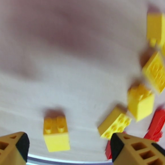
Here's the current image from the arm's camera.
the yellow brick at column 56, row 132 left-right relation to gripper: left
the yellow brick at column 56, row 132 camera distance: 13.6 cm
